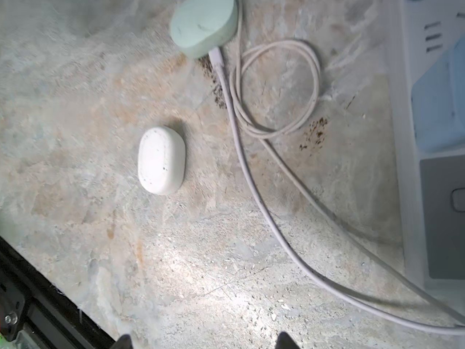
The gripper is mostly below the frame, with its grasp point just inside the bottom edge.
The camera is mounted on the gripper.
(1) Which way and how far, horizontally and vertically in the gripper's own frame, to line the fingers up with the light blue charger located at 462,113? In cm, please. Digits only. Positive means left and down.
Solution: [-11.5, -7.4]
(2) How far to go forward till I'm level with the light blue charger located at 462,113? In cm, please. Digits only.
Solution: 5.2
